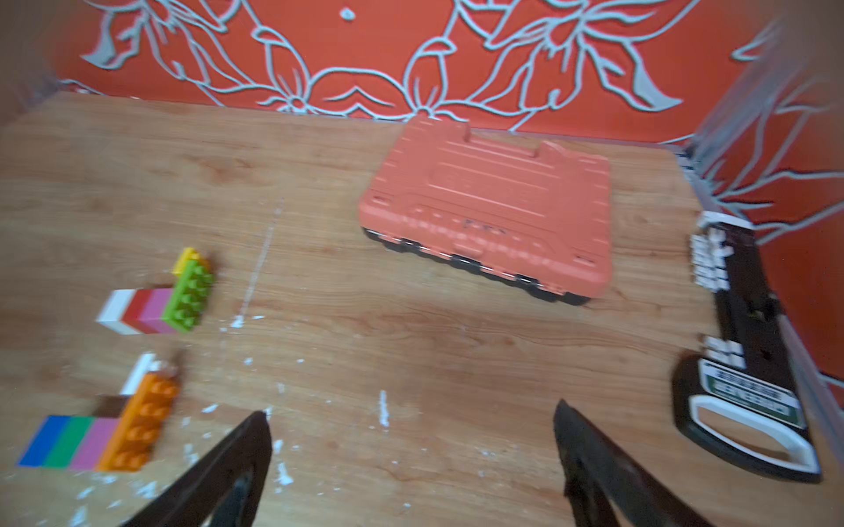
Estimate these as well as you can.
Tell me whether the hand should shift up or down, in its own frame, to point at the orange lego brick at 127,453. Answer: Down.
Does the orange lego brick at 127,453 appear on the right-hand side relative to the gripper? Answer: no
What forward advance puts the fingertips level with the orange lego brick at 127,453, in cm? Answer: 8 centimetres.
